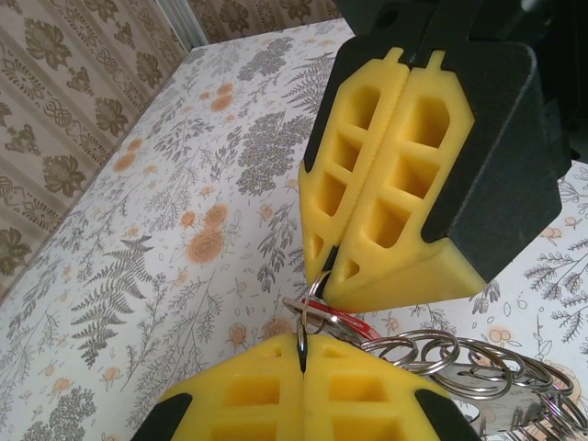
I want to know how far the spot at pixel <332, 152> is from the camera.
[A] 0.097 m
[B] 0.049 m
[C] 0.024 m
[A] 0.097 m
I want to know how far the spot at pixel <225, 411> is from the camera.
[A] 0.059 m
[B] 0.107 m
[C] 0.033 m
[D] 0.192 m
[A] 0.059 m
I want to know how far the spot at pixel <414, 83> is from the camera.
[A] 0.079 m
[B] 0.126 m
[A] 0.079 m
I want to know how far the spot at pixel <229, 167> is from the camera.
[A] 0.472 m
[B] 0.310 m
[A] 0.472 m
